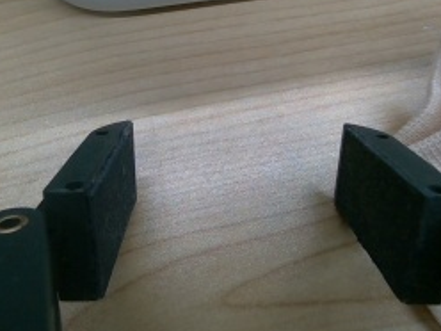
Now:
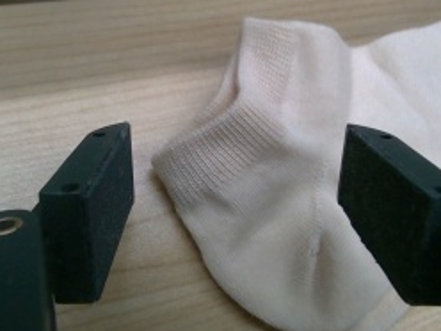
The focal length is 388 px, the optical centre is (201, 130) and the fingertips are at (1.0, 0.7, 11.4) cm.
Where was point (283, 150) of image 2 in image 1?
out of view
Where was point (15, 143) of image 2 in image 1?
[197, 155]
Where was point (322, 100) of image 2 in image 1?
out of view
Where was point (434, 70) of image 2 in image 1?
out of view
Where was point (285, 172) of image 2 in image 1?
out of view
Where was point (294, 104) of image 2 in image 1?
out of view
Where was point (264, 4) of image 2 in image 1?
out of view
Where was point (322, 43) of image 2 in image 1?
out of view
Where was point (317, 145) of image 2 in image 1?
out of view
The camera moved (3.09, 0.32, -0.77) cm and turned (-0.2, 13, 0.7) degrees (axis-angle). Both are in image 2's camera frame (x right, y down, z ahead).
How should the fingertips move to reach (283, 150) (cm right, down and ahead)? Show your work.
Match in image 1: out of view, so can't triangulate
Estimated depth ≈ 11.9 cm
Right of the camera = (x - centre x) · depth / focal length = (283 - 201) · 11.9 / 388 = 2.5 cm
Down from the camera = (y - centre y) · depth / focal length = (150 - 130) · 11.9 / 388 = 0.6 cm
Offset = (right, down, depth) - fingertips = (2.5, 0.6, 11.9) - (1.0, 0.7, 11.4) = (1.5, -0.1, 0.5) cm
Between the fingers? maybe
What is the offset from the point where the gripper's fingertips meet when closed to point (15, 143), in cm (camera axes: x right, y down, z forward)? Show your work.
Match in image 1: (197, 155)
Lens distortion: small
Without the rotation = (197, 155) rotated by (0.2, -13, -0.7) degrees = (108, 155)
Disparity in x = 108 - 15 = 93 px
Pixels from centre = 108 - 201 = -93 px
Depth = (focal length · move right - pixels from centre · move ahead) / disparity = (388 · 3.09 - (-93) · (-0.77)) / 93 = (1198.92 - 71.61) / 93 = 1127.31 / 93 = 12.1 cm
Right of the camera = (x - centre x) · depth / focal length = (15 - 201) · 12.1 / 388 = -5.8 cm
Down from the camera = (y - centre y) · depth / focal length = (143 - 130) · 12.1 / 388 = 0.4 cm
Offset = (right, down, depth) - fingertips = (-5.8, 0.4, 12.1) - (1.0, 0.7, 11.4) = (-6.8, -0.3, 0.7) cm
Between the fingers? no
